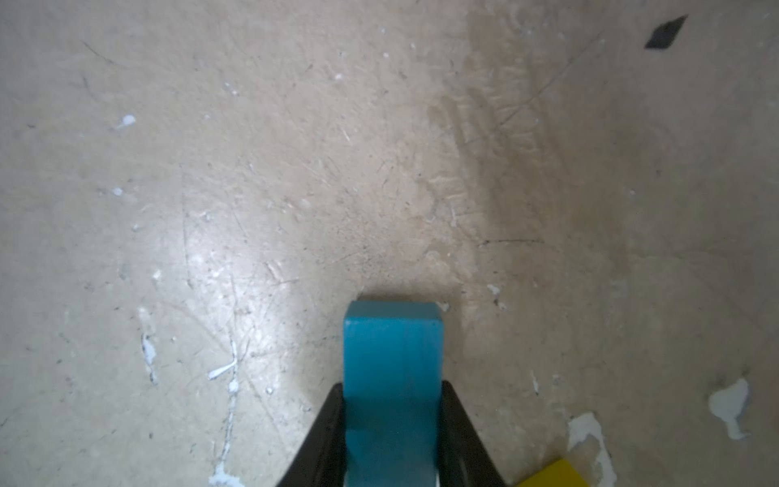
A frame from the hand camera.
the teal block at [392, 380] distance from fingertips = 18 mm.
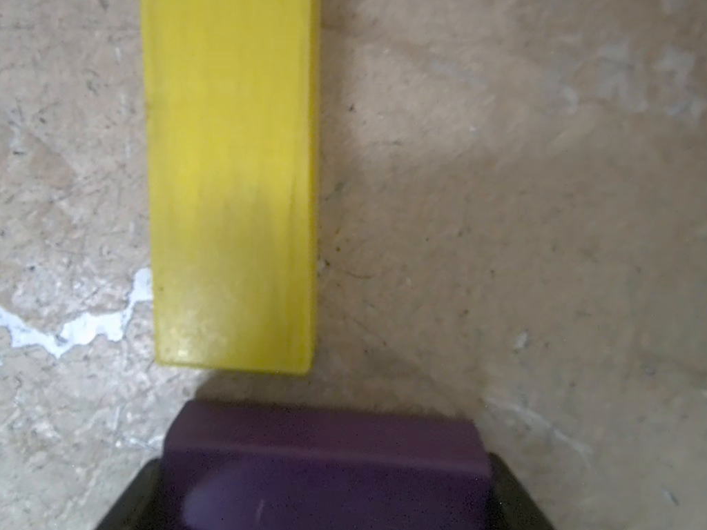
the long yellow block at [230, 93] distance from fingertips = 74 mm.
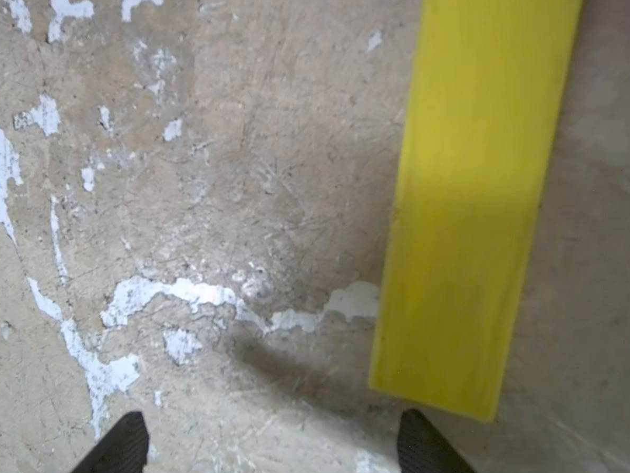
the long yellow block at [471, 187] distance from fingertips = 75 mm.
